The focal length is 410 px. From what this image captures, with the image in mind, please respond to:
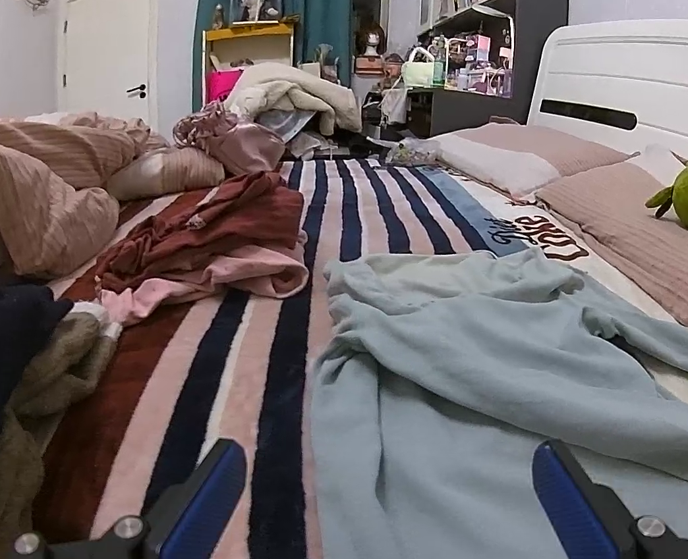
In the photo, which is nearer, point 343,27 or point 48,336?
point 48,336

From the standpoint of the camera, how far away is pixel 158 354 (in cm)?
34.6

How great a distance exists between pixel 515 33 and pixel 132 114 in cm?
273.5

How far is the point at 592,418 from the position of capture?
21.3 centimetres

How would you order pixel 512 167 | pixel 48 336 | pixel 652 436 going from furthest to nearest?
pixel 512 167
pixel 48 336
pixel 652 436

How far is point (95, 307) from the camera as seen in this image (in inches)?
14.08

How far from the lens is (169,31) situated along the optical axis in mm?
2465

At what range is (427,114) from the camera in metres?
1.531

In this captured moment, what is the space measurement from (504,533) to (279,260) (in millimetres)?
365

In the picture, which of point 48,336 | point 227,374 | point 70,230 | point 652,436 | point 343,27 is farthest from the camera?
point 343,27

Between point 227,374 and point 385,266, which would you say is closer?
point 227,374

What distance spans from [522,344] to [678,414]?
15.4 cm

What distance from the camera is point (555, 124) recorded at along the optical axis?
1.267 metres

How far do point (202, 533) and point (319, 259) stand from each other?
19.80 inches

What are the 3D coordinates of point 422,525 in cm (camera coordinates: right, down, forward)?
(4.1, 13.3, 18.7)

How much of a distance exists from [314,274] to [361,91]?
2737mm

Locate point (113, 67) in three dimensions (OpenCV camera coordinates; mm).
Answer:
(-1867, -1739, 2511)

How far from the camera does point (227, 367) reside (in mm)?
331

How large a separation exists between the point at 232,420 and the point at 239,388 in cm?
3.8

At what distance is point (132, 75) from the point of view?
2.569 meters

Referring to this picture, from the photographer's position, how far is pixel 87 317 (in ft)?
1.054

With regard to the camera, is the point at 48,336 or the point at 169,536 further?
the point at 48,336

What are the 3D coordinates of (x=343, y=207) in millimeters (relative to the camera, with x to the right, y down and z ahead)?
(-4, -149, 823)
